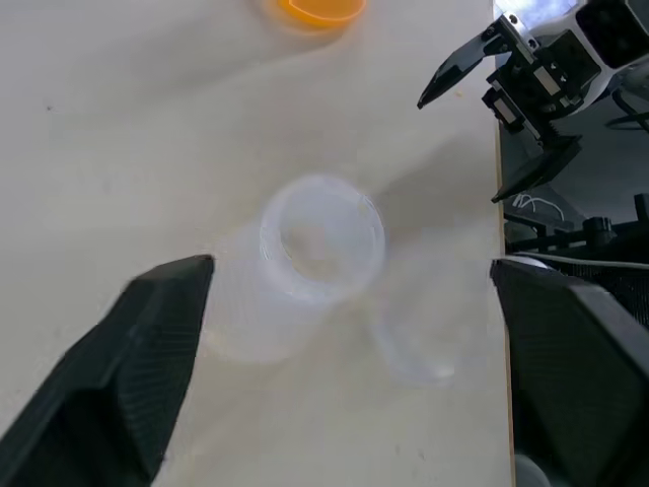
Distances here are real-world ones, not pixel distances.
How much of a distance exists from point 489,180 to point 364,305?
17.1 cm

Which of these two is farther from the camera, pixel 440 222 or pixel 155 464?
pixel 440 222

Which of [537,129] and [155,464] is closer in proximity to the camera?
[155,464]

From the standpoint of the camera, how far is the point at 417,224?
0.313 metres

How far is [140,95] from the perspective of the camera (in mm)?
273

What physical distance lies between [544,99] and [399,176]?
0.112m

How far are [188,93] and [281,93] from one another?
6.9 centimetres

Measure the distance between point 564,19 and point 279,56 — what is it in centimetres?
19.8

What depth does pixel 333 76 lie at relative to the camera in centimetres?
32.9

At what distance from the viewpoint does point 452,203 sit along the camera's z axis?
33.1 cm

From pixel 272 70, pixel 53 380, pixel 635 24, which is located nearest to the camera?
pixel 53 380

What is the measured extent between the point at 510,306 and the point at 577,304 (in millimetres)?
27

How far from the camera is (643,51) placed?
221 mm

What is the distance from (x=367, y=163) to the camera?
314 millimetres

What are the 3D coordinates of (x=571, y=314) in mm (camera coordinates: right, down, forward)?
(45, 13, 71)

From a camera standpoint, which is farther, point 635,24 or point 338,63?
point 338,63

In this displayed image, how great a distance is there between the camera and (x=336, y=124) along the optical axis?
316mm

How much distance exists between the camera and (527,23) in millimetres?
266

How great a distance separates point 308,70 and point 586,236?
0.772m

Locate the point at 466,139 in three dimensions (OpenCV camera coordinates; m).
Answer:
(0.129, -0.093, 0.355)

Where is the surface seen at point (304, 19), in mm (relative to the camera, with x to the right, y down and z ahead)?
(-15, -187, 331)

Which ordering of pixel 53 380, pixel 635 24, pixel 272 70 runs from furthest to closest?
pixel 272 70, pixel 635 24, pixel 53 380

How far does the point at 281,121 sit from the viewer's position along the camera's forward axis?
301 mm
